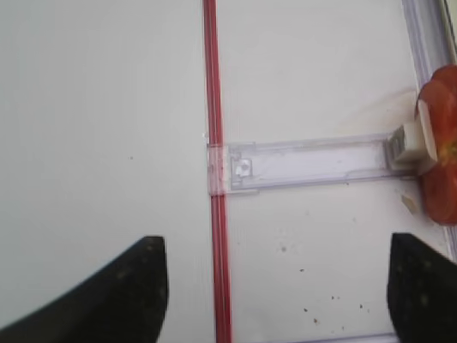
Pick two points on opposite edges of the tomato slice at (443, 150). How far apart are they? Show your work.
True size ≈ 8.8 cm
Opposite edges: (442, 83), (445, 223)
Size in the image = √((445 - 442)² + (223 - 83)²) = 140 px
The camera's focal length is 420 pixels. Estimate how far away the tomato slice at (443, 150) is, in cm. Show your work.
Distance from the camera = focal length × true size / size in the image = 420 × 8.8 / 140 = 26.4 cm
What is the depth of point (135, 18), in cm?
34.7
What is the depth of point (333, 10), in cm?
34.6
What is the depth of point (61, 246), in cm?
29.9
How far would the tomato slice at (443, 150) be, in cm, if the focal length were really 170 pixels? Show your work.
Distance from the camera = focal length × true size / size in the image = 170 × 8.8 / 140 = 10.7 cm
